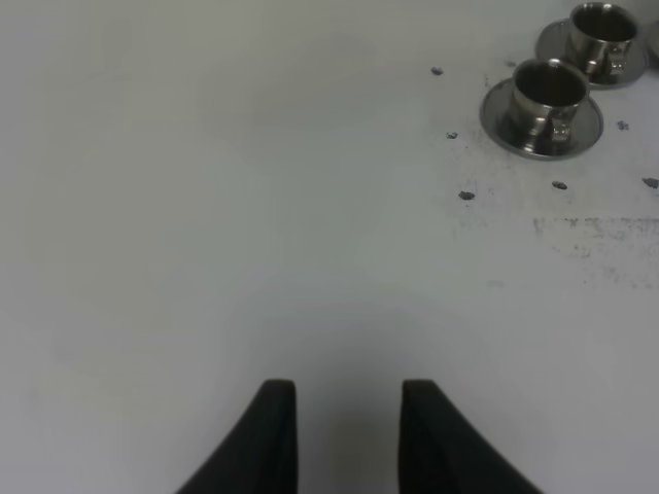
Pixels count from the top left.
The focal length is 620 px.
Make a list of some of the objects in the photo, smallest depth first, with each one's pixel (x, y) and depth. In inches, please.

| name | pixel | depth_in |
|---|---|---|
| metal cup | [547, 96] | 19.1 |
| metal saucer | [587, 126] | 19.4 |
| metal cup | [601, 35] | 21.0 |
| metal saucer | [551, 43] | 21.8 |

